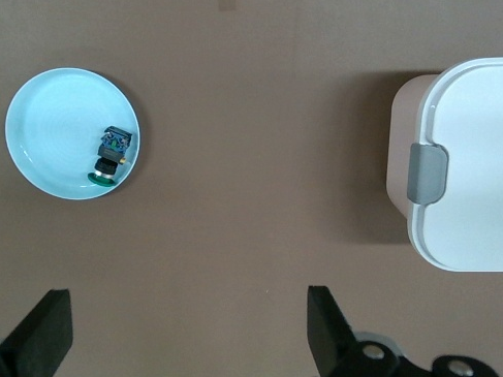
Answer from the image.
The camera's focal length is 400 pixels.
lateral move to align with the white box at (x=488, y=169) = right 29.3 centimeters
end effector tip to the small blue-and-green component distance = 40.2 centimeters
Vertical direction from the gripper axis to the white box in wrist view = up
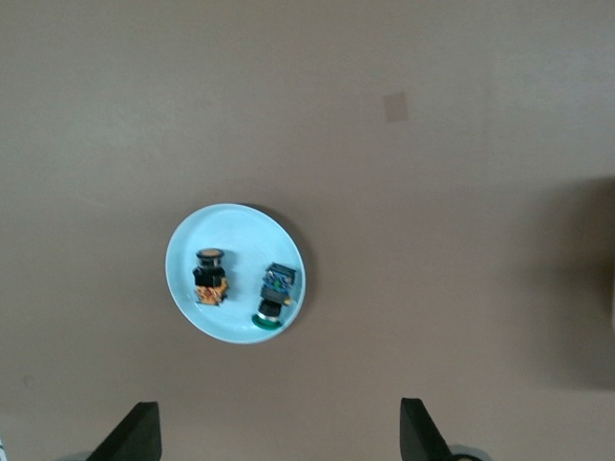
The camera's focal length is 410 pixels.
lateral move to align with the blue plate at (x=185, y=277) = left 15.5 centimeters
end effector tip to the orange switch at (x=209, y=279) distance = 35.9 centimeters
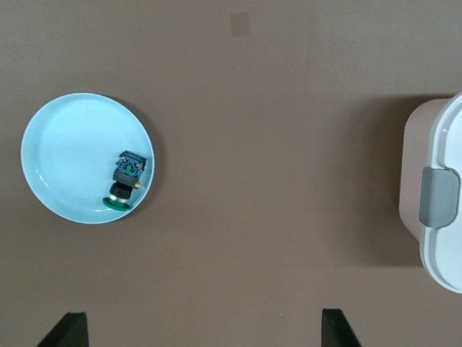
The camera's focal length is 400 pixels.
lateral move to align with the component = left 13.4 centimeters
